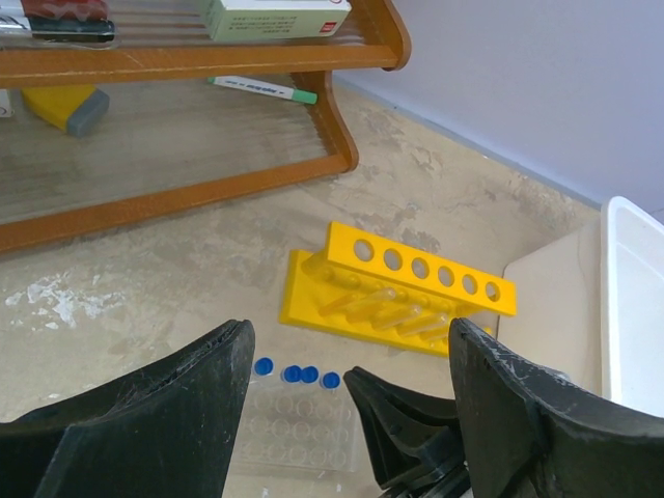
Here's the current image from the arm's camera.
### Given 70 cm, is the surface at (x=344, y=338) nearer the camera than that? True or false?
true

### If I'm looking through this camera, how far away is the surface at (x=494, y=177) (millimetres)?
679 mm

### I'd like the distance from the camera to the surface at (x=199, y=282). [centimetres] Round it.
42 cm

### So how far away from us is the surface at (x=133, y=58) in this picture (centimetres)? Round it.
29 cm

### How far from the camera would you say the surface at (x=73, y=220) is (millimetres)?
370 mm

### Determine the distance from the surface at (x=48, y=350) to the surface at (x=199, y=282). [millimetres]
124 mm

